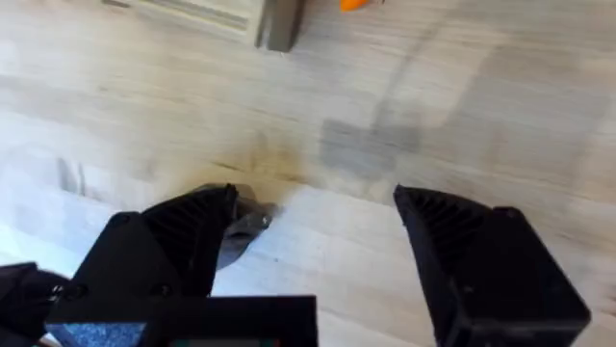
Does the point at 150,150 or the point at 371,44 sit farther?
the point at 150,150

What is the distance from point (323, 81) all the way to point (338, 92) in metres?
0.017

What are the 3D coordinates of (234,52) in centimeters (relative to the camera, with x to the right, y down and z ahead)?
(-7.6, -11.4, 34.6)

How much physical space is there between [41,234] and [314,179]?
17.30 inches

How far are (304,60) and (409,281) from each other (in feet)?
0.772

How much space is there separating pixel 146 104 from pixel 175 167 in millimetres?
77

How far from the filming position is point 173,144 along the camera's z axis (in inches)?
15.67

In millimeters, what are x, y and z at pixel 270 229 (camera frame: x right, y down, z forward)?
(-45, 66, 384)

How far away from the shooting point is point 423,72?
0.295 meters

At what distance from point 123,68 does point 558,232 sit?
0.459 meters

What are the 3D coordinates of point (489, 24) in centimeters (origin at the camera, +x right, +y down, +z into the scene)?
(13.6, -11.0, 27.0)

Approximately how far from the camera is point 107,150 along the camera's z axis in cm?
43.4

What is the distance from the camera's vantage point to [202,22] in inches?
13.43

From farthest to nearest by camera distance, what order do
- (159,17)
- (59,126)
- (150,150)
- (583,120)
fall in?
(59,126), (150,150), (159,17), (583,120)

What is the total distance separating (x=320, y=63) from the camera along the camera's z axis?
0.321 metres

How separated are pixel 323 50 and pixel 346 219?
16.2cm

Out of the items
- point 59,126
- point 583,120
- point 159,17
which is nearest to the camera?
point 583,120

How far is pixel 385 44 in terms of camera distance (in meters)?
0.299

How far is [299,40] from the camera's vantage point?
1.055ft

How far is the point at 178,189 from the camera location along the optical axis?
411 millimetres

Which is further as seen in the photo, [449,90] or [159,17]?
[159,17]

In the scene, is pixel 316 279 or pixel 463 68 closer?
pixel 463 68

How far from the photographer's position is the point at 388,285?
35.4cm
